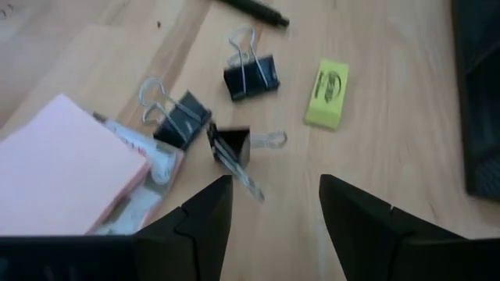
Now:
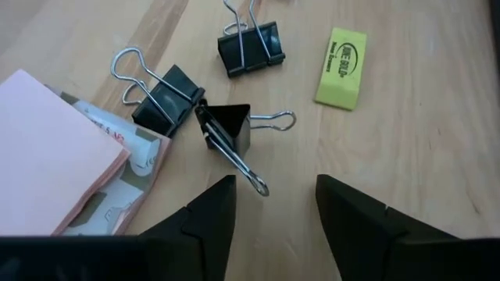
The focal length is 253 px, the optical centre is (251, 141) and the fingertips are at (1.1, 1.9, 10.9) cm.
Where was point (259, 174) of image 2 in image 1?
[256, 184]
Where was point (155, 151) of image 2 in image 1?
[172, 163]
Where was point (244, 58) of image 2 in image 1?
[245, 85]
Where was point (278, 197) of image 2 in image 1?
[273, 203]
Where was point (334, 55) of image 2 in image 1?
[321, 83]
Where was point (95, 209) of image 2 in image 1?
[122, 212]
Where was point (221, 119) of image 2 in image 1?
[226, 137]
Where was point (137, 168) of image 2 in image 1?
[157, 177]
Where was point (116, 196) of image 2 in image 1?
[138, 201]
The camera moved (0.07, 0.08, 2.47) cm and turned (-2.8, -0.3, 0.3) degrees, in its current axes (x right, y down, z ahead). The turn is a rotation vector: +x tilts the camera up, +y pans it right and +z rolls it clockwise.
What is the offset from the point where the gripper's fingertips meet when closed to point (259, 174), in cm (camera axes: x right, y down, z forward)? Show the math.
Same point in image 1: (256, 184)
Lens distortion: small
With the camera's turn undone = (256, 184) rotated by (2.8, 0.3, -0.3) degrees = (257, 171)
Disparity in y = 171 - 174 = -3 px, too small to triangulate
Depth by eye ≈ 11.7 cm
Right of the camera = (x - centre x) · depth / focal length = (259 - 251) · 11.7 / 253 = 0.4 cm
Down from the camera = (y - centre y) · depth / focal length = (174 - 141) · 11.7 / 253 = 1.5 cm
From the fingertips = (right, down, depth) - fingertips = (0.4, 1.5, 11.7) - (1.1, 1.9, 10.9) = (-0.7, -0.4, 0.8) cm
Between the fingers? maybe
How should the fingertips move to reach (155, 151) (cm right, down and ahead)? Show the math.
Same point in image 1: (172, 163)
Lens distortion: small
With the camera's turn undone = (172, 163) rotated by (2.8, 0.3, -0.3) degrees = (174, 151)
Disparity in x = 174 - 155 = 19 px
Pixels from centre = 174 - 251 = -77 px
Depth = (focal length · move right - pixels from centre · move ahead) / disparity = (253 · 0.07 - (-77) · 2.47) / 19 = (17.71 - (-190.19)) / 19 = 207.9 / 19 = 10.9 cm
Right of the camera = (x - centre x) · depth / focal length = (155 - 251) · 10.9 / 253 = -4.1 cm
Down from the camera = (y - centre y) · depth / focal length = (151 - 141) · 10.9 / 253 = 0.4 cm
From the fingertips = (right, down, depth) - fingertips = (-4.1, 0.4, 10.9) - (1.1, 1.9, 10.9) = (-5.2, -1.5, 0.0) cm
Between the fingers? no
